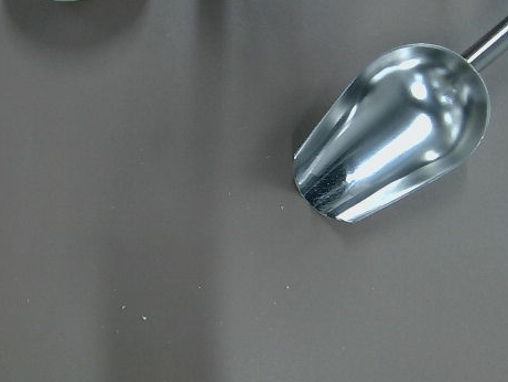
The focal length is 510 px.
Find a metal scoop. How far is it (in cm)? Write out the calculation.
Location: (410, 119)
Opposite edges: (397, 48), (459, 164)
Size in pixels = √((459 - 397)² + (164 - 48)²) = 132 px
True size ≈ 9.6 cm
Depth = focal length · true size / size in pixels = 510 · 9.6 / 132 = 37.1 cm
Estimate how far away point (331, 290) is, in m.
0.40
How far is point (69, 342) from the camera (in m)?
0.42
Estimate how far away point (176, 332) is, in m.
0.41
